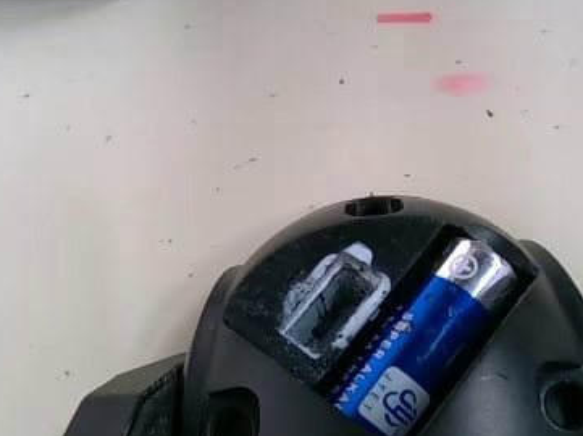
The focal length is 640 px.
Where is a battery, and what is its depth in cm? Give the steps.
Pixel: (388, 388)
Edge pixels: (363, 426), (490, 248)
Size in the image = √((490 - 363)² + (426 - 248)²) = 219 px
True size ≈ 2.9 cm
Depth = focal length × true size / size in the image = 640 × 2.9 / 219 = 8.5 cm
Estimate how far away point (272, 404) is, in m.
0.079
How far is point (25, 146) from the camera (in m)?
0.118
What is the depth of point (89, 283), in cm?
10.9
